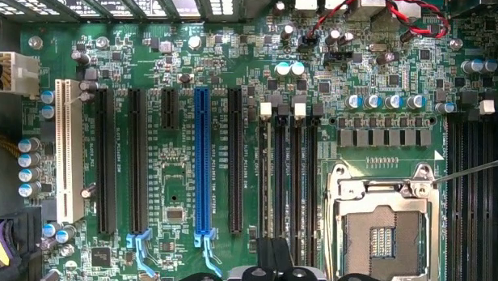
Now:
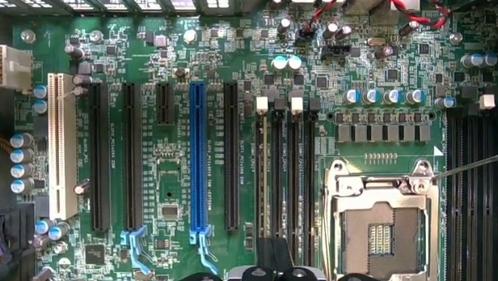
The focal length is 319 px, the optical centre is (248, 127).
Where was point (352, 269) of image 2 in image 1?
[354, 271]
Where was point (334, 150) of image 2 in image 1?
[336, 154]
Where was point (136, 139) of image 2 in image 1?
[141, 144]
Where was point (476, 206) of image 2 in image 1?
[476, 210]
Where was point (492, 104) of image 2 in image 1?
[492, 110]
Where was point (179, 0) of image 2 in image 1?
[184, 7]
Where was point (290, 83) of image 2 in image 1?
[293, 89]
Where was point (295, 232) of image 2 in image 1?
[298, 235]
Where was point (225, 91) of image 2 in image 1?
[229, 97]
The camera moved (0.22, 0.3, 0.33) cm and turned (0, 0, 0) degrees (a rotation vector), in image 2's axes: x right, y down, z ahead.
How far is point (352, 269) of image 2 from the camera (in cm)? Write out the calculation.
In image 1: (354, 271)
Lens distortion: small
With the camera's turn undone = (354, 271) rotated by (0, 0, 0) degrees = (354, 271)
Disparity in x = 354 − 352 = 2 px, too small to triangulate
Depth by eye ≈ 20.4 cm
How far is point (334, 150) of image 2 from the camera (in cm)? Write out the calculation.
In image 1: (336, 154)
Lens distortion: small
With the camera's turn undone = (336, 154) rotated by (0, 0, 0) degrees = (336, 154)
Disparity in y = 154 − 150 = 4 px, too small to triangulate
Depth by eye ≈ 20.5 cm
